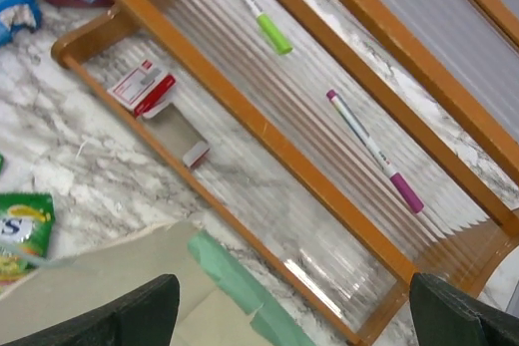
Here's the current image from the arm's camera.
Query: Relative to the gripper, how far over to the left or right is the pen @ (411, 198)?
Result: right 10.4 centimeters
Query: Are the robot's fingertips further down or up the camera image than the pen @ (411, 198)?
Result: down
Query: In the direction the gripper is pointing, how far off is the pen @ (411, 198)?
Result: approximately 17.9 centimeters
